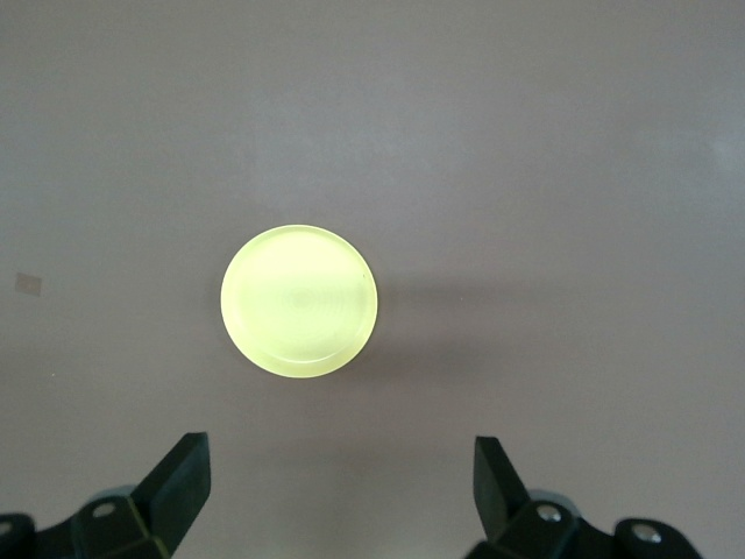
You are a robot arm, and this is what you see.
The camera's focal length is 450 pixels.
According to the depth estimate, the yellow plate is 22 inches from the camera.
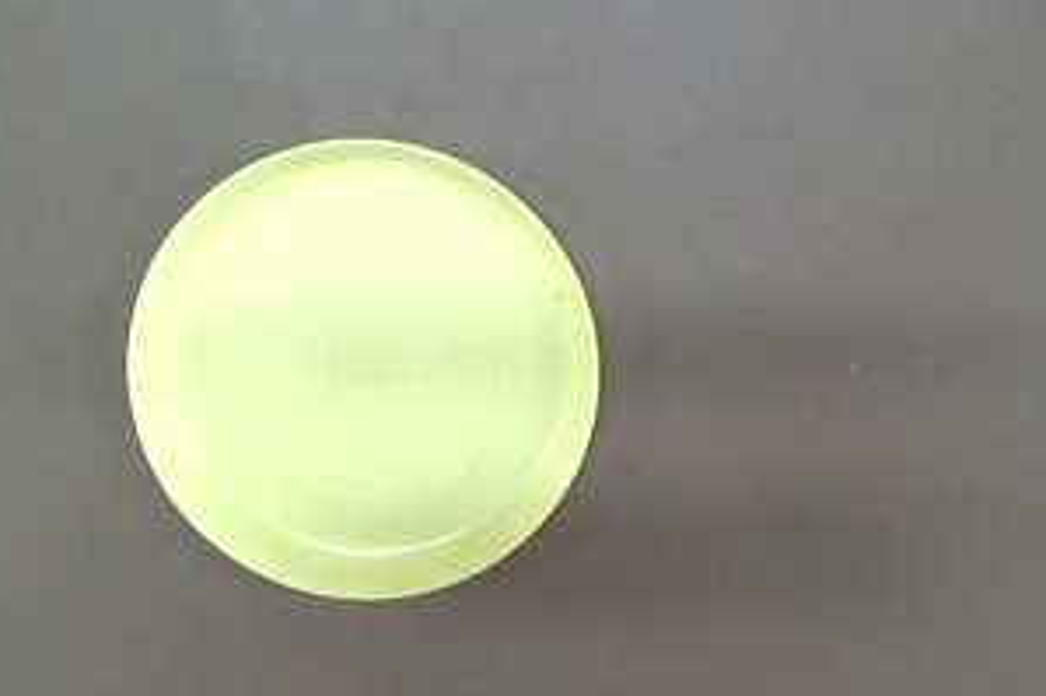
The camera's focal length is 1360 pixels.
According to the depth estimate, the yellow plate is 22 inches from the camera.
